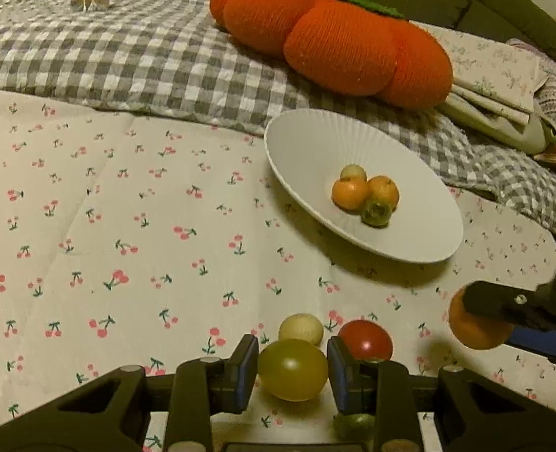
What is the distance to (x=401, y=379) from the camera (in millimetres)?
86

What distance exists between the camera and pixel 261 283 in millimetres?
246

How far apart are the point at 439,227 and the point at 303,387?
244 mm

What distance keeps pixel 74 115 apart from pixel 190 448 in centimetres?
37.2

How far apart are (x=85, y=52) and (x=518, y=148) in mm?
700

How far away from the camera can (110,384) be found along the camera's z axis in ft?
0.265

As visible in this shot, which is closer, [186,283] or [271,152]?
[186,283]

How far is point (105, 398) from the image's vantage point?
3.04 inches

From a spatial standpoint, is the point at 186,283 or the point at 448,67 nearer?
the point at 186,283

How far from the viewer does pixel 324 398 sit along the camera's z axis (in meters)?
0.195

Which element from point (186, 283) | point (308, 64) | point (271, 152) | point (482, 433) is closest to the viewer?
point (482, 433)

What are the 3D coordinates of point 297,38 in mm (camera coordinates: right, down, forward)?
(19, -201, 351)

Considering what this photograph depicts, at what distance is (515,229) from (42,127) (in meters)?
0.581

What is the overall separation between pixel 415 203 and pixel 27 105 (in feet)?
1.409

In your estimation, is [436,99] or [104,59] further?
[436,99]

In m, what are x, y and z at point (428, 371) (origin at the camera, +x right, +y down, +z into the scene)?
(0.108, 0.103, 0.230)

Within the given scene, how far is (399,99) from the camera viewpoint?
0.407 meters

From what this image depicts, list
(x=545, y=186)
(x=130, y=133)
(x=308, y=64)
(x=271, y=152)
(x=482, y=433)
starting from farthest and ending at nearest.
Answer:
(x=545, y=186) → (x=308, y=64) → (x=130, y=133) → (x=271, y=152) → (x=482, y=433)

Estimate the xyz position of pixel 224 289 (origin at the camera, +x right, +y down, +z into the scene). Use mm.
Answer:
(-35, 42, 236)

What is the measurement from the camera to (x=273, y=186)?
327mm

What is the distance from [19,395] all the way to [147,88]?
0.311 metres

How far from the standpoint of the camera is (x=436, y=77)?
396 millimetres

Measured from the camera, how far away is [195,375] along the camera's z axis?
0.299 ft
